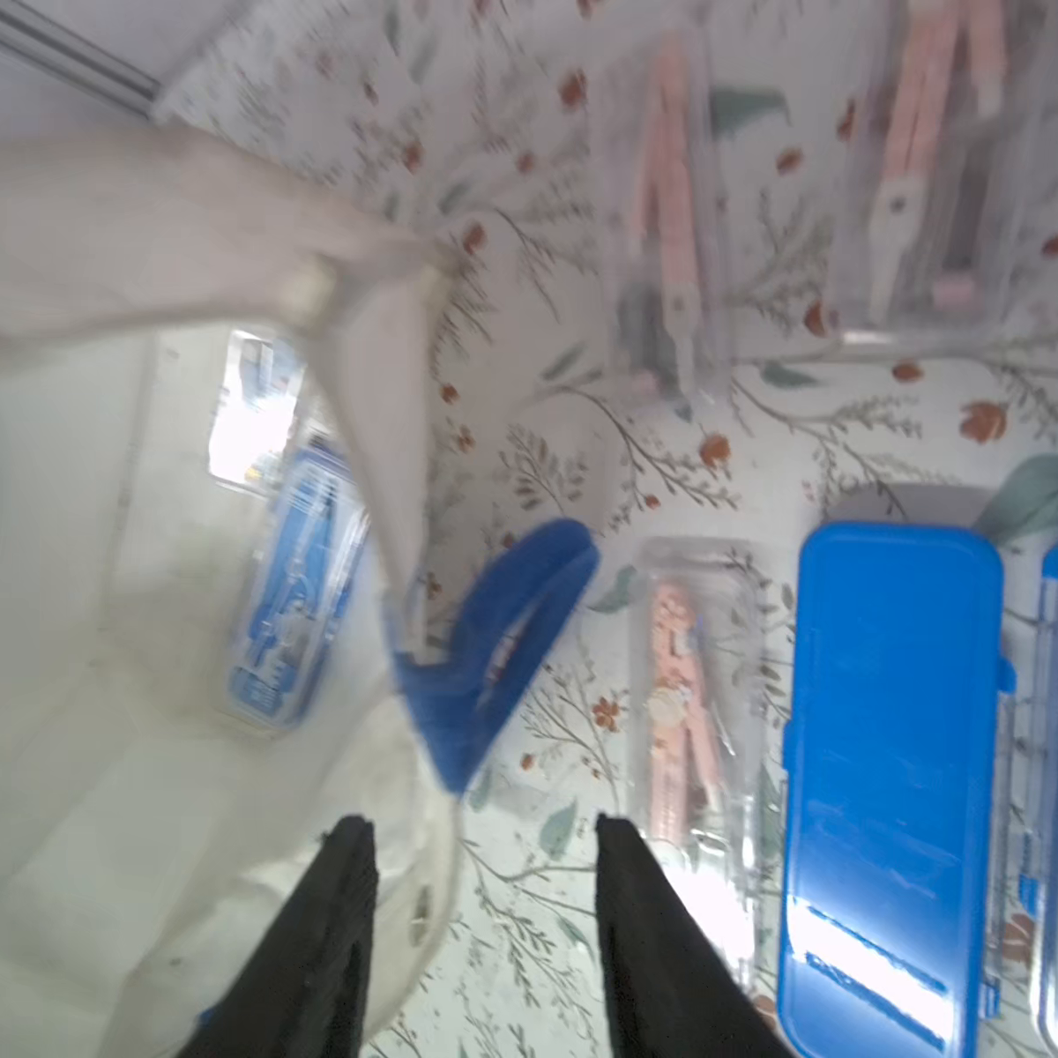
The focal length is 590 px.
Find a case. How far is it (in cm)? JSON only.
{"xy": [694, 725], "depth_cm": 22.9}
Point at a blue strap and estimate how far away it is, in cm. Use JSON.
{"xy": [558, 560], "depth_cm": 25.0}
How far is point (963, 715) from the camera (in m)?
0.167
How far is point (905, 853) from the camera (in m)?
0.174
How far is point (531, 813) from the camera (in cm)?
27.7
